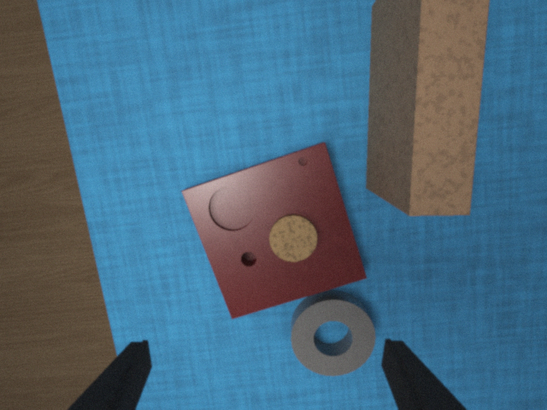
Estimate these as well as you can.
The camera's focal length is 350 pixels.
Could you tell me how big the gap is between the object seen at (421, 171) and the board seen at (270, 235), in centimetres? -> 2
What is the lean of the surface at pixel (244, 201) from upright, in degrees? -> 90
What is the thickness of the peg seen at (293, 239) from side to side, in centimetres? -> 4
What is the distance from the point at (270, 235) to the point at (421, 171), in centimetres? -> 12
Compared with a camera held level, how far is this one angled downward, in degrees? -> 79
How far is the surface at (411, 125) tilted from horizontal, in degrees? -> 88
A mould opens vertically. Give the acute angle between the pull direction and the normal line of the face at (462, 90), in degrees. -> 0
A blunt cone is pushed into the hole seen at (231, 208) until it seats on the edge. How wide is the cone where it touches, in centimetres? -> 4
